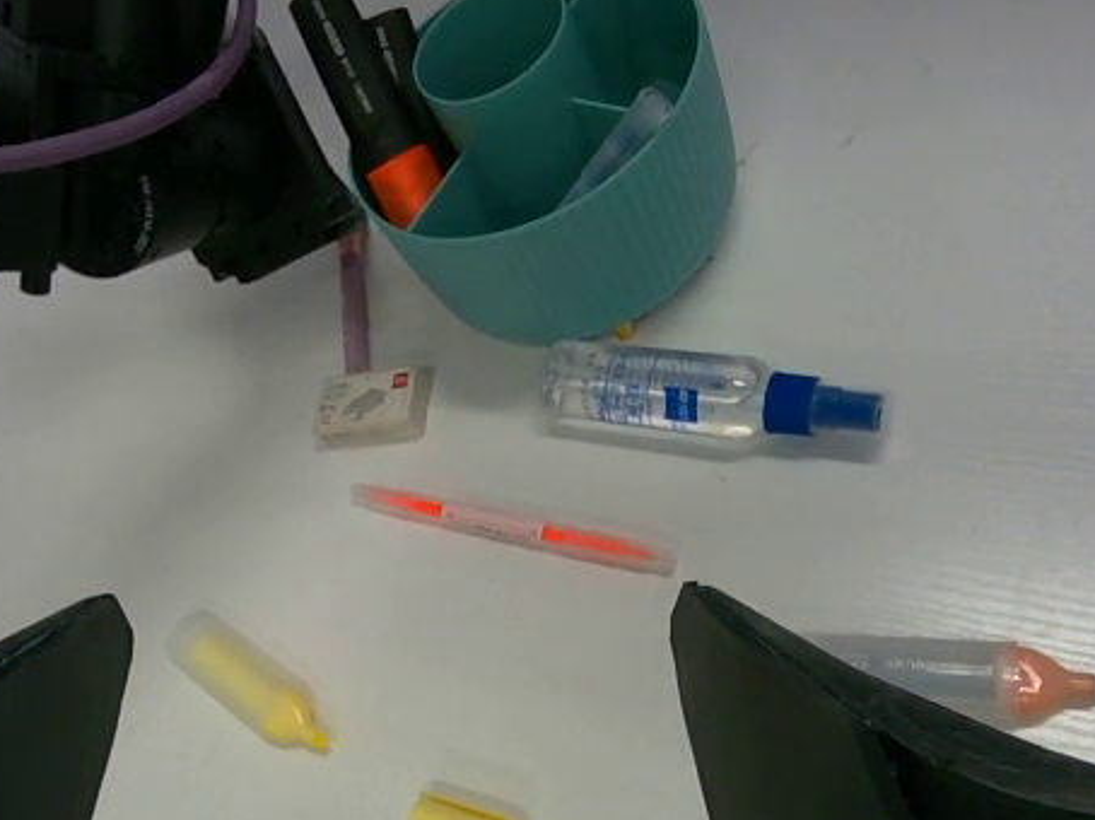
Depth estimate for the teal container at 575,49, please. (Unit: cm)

It's about 34.2 cm away.

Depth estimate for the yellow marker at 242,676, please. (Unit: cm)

It's about 41.0 cm away.

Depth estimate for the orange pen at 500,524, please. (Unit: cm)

It's about 39.6 cm away.

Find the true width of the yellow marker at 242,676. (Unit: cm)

Close to 2.8 cm.

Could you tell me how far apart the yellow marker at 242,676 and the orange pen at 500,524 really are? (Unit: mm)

129 mm or so.

